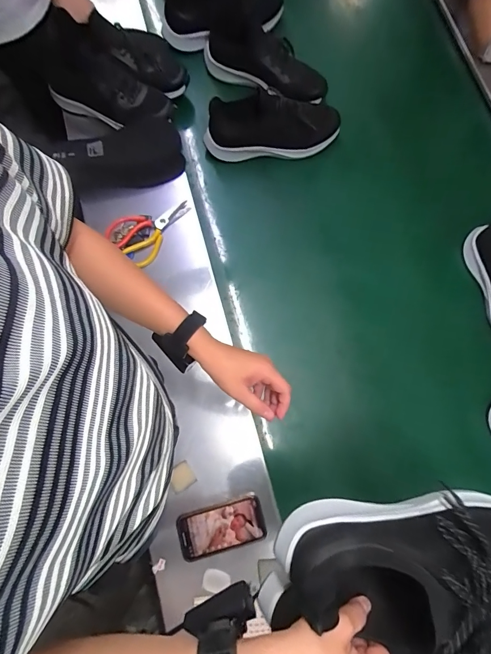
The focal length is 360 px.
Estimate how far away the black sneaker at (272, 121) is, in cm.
78.8
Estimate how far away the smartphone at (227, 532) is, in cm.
63.9
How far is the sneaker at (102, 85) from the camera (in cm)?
77.2
